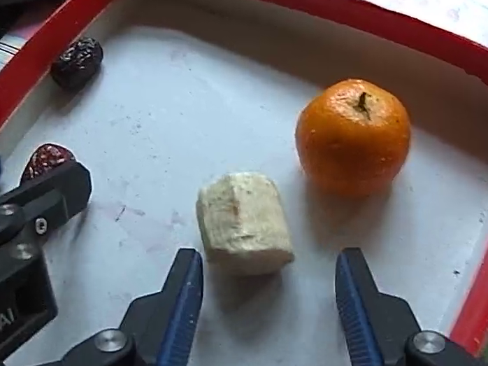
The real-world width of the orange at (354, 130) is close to 3 cm.
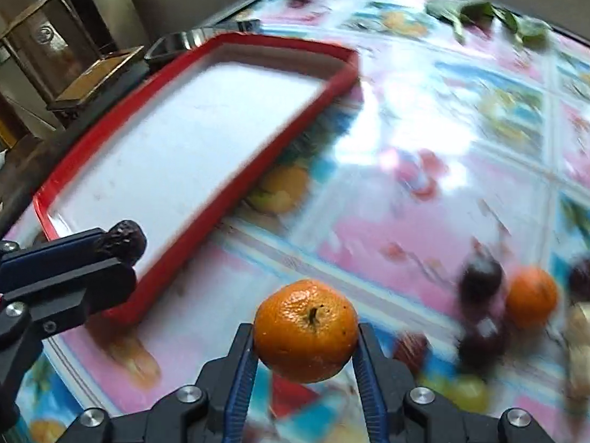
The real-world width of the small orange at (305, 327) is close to 3 cm.
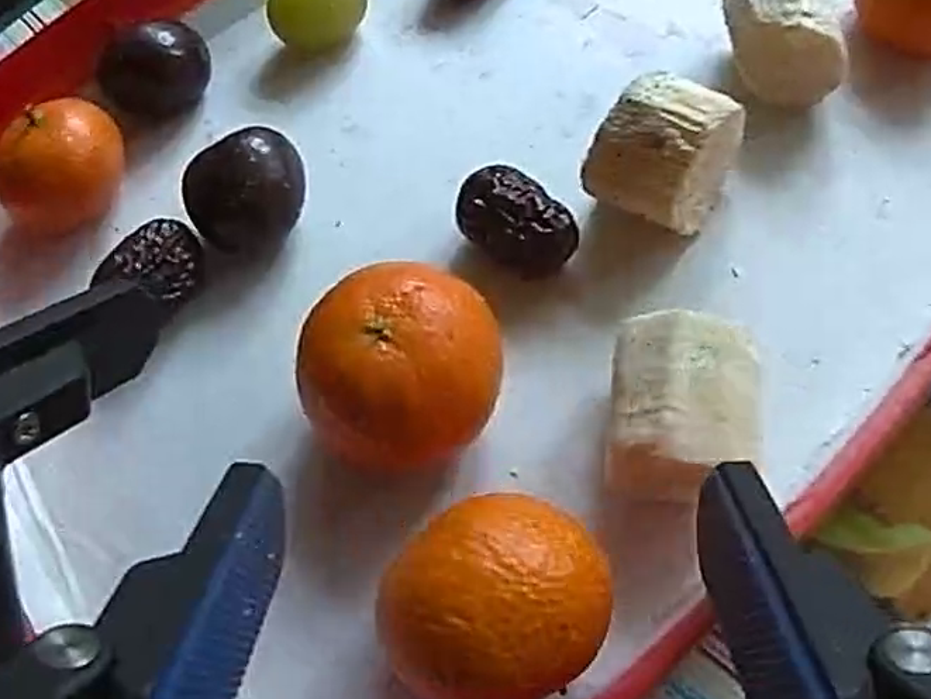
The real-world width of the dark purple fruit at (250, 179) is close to 3 cm.
